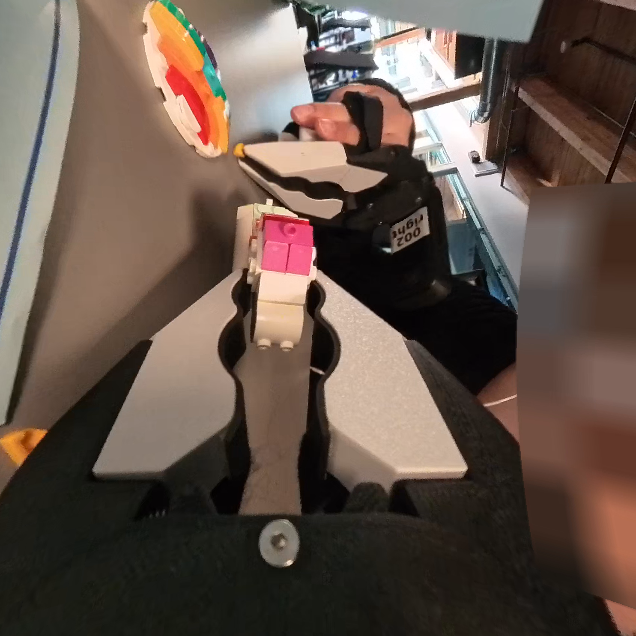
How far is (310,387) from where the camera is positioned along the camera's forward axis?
0.338 meters

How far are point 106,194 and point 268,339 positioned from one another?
0.069 m

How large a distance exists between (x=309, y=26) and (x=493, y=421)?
2.028 meters

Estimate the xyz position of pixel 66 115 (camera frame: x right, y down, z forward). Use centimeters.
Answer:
(-6.0, -4.8, 7.5)

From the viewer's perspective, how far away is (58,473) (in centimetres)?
5.9

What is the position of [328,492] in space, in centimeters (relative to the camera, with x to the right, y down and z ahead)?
(0.6, 13.4, 27.3)

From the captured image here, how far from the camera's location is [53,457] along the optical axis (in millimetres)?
61

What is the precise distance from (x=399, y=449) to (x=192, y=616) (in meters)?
0.043

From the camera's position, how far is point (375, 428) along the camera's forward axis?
74 millimetres

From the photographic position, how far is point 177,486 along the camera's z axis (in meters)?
0.061

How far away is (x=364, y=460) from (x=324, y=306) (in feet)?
0.171

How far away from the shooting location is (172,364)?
0.084 meters

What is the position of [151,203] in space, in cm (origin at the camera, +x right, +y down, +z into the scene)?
(-6.2, -4.2, 12.0)

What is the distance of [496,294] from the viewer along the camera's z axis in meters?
4.862

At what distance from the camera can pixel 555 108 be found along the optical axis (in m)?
4.552

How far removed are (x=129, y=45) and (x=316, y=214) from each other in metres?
0.174

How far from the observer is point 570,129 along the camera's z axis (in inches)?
164.74

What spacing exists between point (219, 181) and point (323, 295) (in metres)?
0.107
